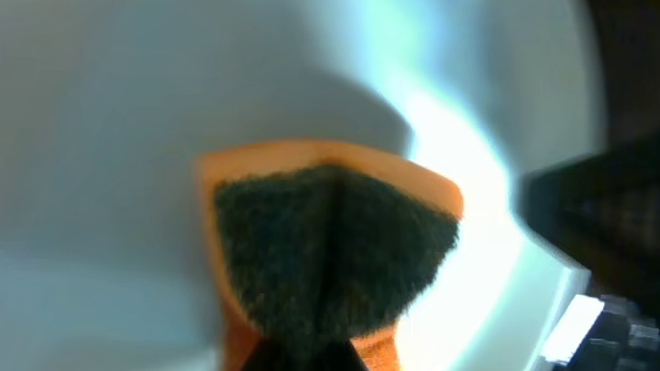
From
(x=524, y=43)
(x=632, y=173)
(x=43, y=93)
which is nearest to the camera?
(x=43, y=93)

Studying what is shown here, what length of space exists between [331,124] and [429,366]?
0.270ft

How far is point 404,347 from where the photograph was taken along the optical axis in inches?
5.08

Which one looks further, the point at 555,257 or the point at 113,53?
the point at 555,257

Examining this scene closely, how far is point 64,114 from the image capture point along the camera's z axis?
8.2 cm

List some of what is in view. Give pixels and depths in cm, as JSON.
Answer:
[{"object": "plate", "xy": [57, 157], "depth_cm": 8.3}]

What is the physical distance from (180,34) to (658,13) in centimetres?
15.6

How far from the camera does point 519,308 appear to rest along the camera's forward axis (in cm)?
13.7

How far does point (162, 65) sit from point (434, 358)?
114 millimetres

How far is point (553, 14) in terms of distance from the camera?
13.1 centimetres

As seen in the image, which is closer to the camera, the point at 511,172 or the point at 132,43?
the point at 132,43

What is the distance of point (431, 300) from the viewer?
0.128 metres

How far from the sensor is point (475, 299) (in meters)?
0.133

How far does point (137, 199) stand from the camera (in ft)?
0.294

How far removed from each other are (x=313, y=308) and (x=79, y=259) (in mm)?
51

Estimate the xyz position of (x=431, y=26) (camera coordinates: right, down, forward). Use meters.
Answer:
(0.027, -0.042, 0.114)

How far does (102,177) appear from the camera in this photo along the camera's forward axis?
0.086 meters

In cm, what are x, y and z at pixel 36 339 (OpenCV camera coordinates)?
(-6.2, 3.3, 8.4)
